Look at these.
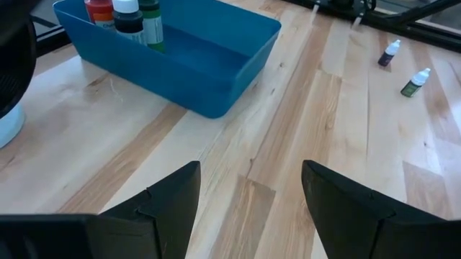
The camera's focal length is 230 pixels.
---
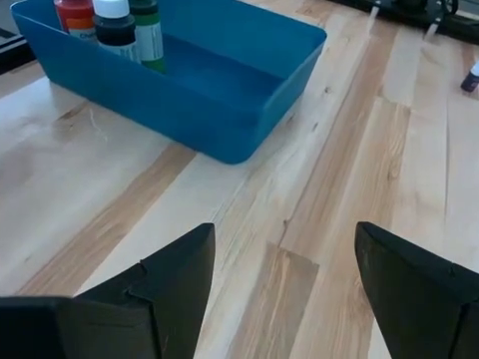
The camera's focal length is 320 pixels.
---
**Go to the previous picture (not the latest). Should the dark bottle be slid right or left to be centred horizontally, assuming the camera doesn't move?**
right

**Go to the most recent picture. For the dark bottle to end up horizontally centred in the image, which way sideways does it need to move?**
right

